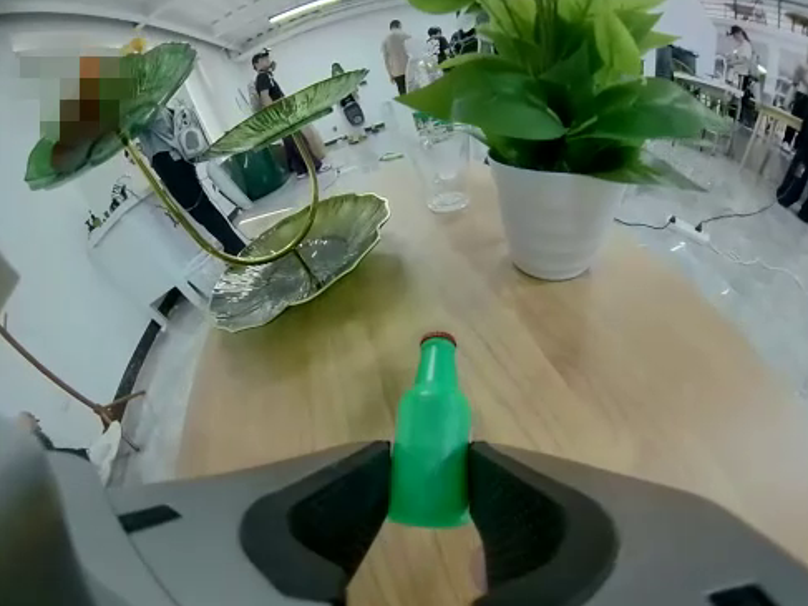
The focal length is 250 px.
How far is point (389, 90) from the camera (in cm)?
371.6
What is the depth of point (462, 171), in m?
0.384
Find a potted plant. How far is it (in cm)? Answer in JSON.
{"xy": [554, 216], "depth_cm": 15.0}
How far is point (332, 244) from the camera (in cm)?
30.5
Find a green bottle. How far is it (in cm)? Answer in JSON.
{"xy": [432, 455], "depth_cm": 9.7}
